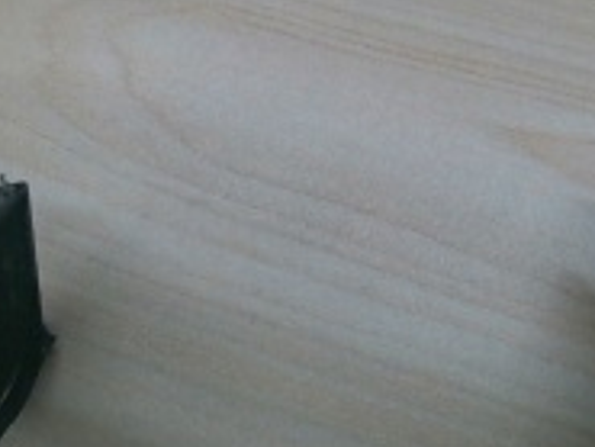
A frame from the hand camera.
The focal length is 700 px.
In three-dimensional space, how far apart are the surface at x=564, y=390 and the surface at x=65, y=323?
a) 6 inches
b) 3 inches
b) 3 inches
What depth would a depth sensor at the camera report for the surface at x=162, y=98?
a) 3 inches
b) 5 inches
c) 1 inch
b) 5 inches
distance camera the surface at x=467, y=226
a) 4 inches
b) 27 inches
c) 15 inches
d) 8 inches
a) 4 inches
